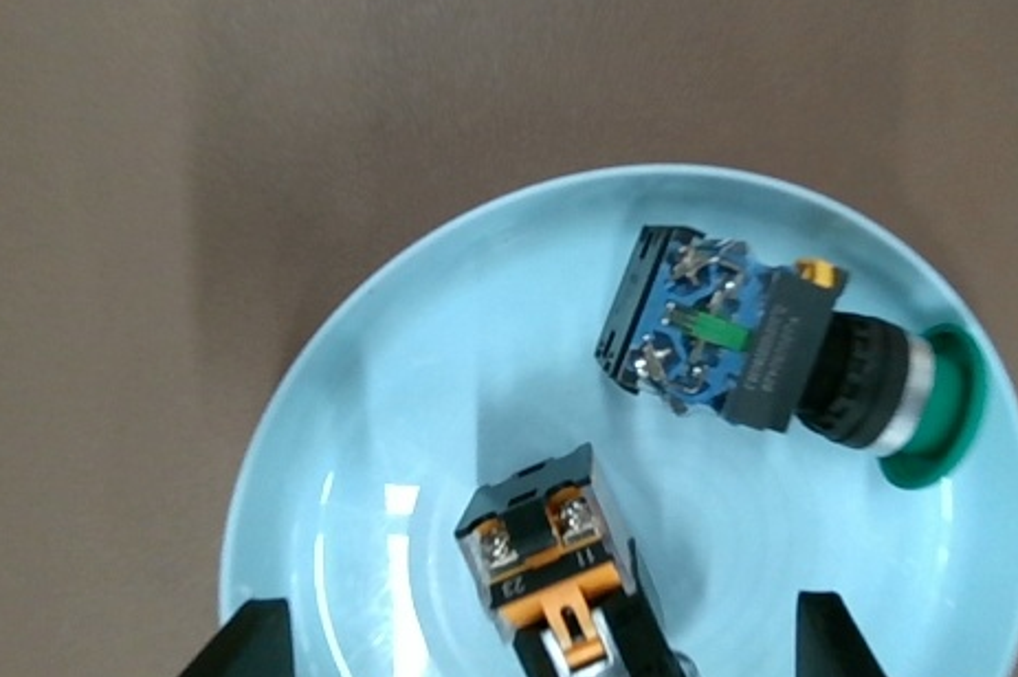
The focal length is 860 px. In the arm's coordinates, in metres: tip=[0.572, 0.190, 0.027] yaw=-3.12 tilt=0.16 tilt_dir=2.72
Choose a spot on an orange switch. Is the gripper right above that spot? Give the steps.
Orange switch: at (577, 623)
Where the gripper would land: (549, 613)
Gap right in the picture ≈ 0.005 m
Gap up in the picture ≈ -0.001 m
Picture right, in the arm's axes = (cos(yaw), sin(yaw)) = (cos(-3.12), sin(-3.12)) = (-1.000, -0.022)
Picture up, in the arm's axes = (-sin(yaw), cos(yaw)) = (0.022, -1.000)
Move = gap right × picture right + gap up × picture up = 0.005 × (-1.000, -0.022) + (-0.001) × (0.022, -1.000) = (-0.005, 0.001) m
Goal = tip + move = (0.572, 0.190) + (-0.005, 0.001) = (0.567, 0.191) m
Distance to move = √((-0.005)² + 0.001²) = 0.005 m
Lined up (within 0.02 m)? 0.005 < 0.02, so yes
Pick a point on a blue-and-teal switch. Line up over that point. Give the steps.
Blue-and-teal switch: at (772, 350)
Where the gripper would land: (549, 613)
Gap right in the picture ≈ 0.046 m
Gap up in the picture ≈ 0.049 m
Picture right, in the arm's axes = (cos(yaw), sin(yaw)) = (cos(-3.12), sin(-3.12)) = (-1.000, -0.022)
Picture up, in the arm's axes = (-sin(yaw), cos(yaw)) = (0.022, -1.000)
Move = gap right × picture right + gap up × picture up = 0.046 × (-1.000, -0.022) + 0.049 × (0.022, -1.000) = (-0.045, -0.050) m
Goal = tip + move = (0.572, 0.190) + (-0.045, -0.050) = (0.527, 0.140) m
Distance to move = √((-0.045)² + (-0.050)²) = 0.067 m
Lined up already (within 0.02 m)? 0.067 ≥ 0.02, so no
